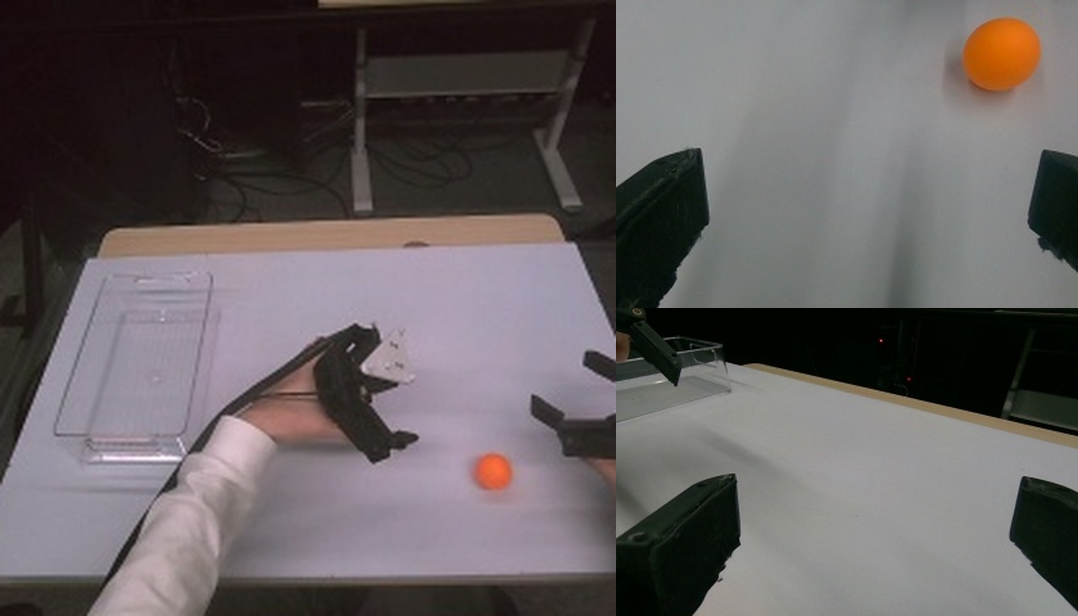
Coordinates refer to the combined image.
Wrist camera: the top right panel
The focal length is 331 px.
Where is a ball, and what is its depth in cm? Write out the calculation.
Position in the image: (1002, 54)
Edges: (1001, 17), (1001, 90)
Size in the image = 90 - 17 = 73 px
Real size: about 3.9 cm
Depth = focal length * real size / size in the image = 331 * 3.9 / 73 = 17.7 cm
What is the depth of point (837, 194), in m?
0.19
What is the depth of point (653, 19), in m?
0.28
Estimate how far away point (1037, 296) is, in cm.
15.1
